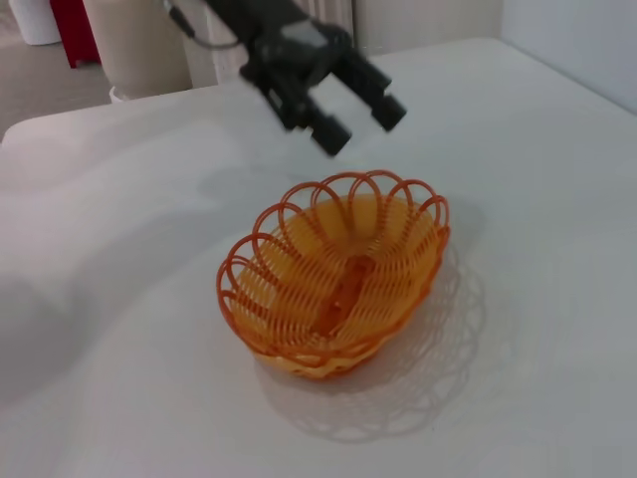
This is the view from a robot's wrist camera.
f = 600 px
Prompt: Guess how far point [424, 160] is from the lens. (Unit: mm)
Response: 517

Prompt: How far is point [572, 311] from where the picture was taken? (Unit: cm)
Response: 35.5

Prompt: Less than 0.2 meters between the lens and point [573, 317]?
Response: Nope

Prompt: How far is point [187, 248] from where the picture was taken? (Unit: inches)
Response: 17.3

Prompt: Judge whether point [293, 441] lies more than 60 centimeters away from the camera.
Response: Nope

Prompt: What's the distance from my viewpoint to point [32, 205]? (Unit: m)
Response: 0.512

